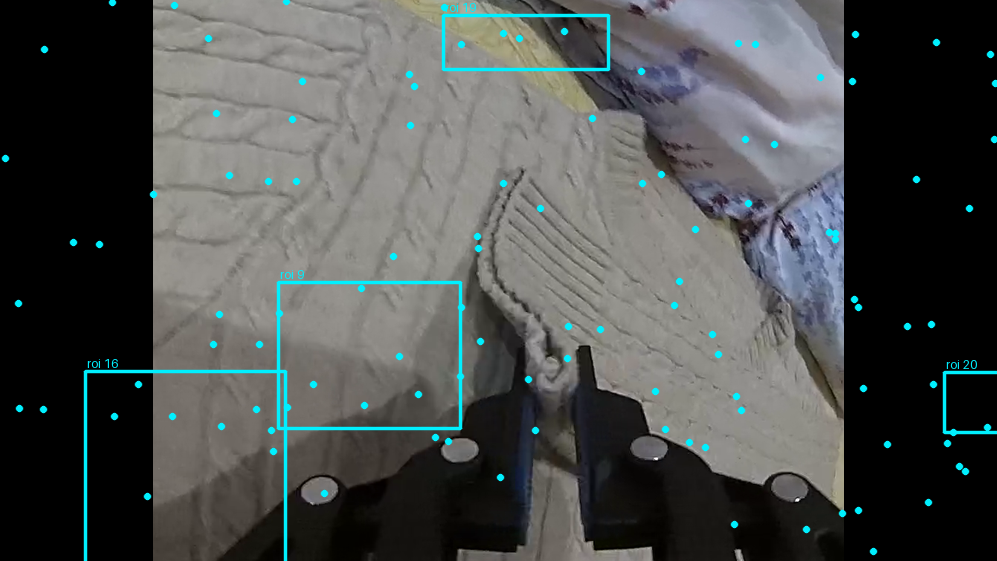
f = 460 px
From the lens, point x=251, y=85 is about 9.5cm away.
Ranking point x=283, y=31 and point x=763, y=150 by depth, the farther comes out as point x=763, y=150.
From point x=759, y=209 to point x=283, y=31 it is 25.9cm.
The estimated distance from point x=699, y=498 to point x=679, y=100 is 16.7cm.
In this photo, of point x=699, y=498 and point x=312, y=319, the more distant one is point x=312, y=319.
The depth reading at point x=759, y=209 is 24.1cm.
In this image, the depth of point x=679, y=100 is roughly 17.6cm.
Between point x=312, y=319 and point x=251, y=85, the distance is 5.9cm.
